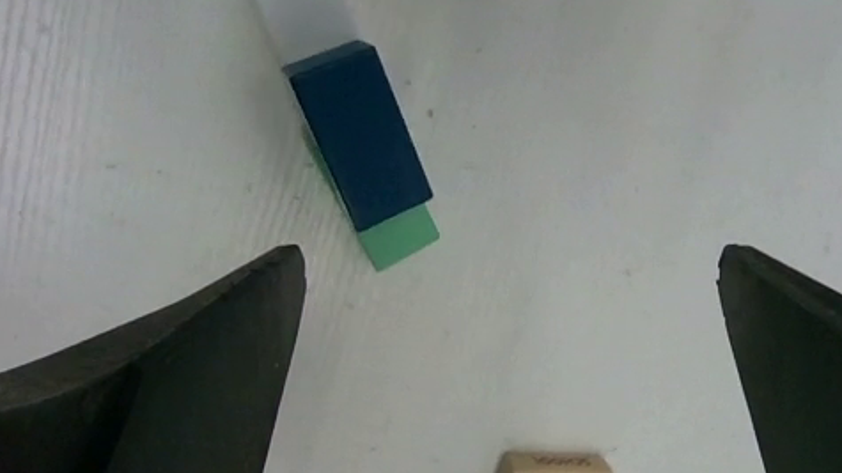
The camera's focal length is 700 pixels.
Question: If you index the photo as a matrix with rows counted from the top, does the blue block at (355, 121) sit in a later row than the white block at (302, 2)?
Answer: yes

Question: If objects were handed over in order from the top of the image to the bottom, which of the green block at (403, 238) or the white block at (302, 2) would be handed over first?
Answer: the white block

